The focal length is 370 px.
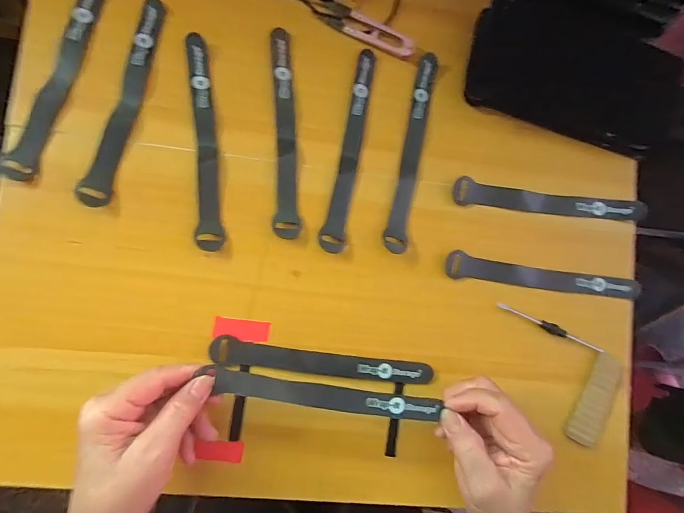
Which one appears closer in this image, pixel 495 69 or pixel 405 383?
pixel 405 383

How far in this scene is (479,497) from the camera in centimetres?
26.1

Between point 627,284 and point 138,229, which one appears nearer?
point 138,229

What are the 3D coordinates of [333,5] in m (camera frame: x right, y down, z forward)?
(-0.009, -0.241, 0.368)

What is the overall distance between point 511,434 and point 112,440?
10.71 inches

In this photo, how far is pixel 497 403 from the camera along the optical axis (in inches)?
10.93

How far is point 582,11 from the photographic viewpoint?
1.467ft

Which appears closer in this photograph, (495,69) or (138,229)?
(138,229)

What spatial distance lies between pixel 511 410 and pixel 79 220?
1.243ft

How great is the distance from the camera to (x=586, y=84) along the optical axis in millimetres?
462

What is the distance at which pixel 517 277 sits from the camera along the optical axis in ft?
1.200

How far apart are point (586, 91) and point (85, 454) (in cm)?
60.8

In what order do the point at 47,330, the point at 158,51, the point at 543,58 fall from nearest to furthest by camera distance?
the point at 47,330
the point at 158,51
the point at 543,58

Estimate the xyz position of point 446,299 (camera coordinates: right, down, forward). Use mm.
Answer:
(98, 41, 351)

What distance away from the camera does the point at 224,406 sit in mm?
318

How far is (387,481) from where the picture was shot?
1.075ft

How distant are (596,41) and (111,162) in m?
0.538

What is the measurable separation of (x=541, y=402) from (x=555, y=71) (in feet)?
1.330

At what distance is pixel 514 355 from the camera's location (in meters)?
0.352

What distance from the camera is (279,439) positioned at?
0.328 metres

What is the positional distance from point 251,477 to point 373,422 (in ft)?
0.380

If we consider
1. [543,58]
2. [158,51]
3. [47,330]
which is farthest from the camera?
[543,58]

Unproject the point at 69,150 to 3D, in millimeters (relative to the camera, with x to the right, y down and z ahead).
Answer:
(-238, -92, 327)
